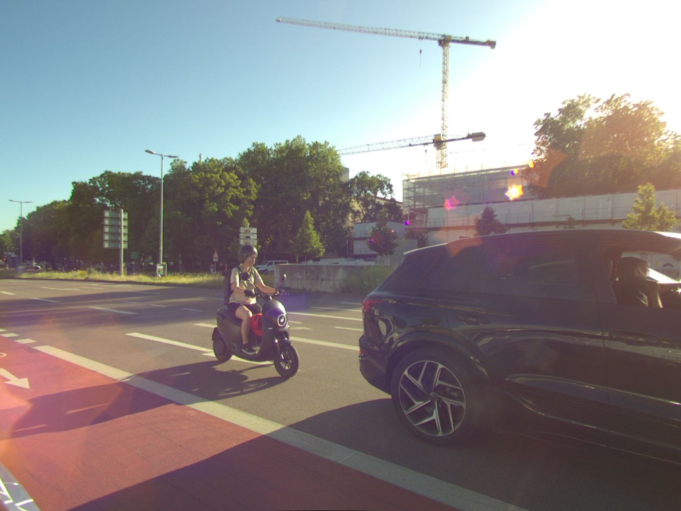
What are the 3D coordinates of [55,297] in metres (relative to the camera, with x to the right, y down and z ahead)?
(-12.87, 1.82, 18.72)

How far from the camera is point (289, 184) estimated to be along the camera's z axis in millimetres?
77399

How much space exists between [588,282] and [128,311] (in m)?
13.0

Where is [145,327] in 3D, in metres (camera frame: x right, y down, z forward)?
(-4.44, 1.59, 9.51)

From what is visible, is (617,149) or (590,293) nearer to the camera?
(590,293)

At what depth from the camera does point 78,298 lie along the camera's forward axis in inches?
697

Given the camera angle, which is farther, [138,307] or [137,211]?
[137,211]

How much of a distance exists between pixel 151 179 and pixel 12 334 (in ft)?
252

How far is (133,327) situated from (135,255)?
181 feet

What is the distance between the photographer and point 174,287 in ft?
76.7

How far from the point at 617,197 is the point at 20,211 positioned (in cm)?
6420

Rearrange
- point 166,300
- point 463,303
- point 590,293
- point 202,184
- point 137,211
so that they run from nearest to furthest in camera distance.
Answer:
point 590,293 < point 463,303 < point 166,300 < point 202,184 < point 137,211

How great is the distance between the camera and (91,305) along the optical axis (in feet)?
48.0

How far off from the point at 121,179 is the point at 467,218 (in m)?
59.2

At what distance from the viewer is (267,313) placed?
232 inches

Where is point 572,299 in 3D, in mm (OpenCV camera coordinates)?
(1534, 287, 2869)

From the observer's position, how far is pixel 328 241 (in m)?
77.7

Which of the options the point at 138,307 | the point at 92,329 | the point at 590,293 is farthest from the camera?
the point at 138,307

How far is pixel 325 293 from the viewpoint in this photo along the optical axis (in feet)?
55.2

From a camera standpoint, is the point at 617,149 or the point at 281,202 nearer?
the point at 617,149

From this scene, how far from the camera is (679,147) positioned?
4680cm

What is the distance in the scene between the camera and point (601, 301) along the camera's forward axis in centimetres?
283

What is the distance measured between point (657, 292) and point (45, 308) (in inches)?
629
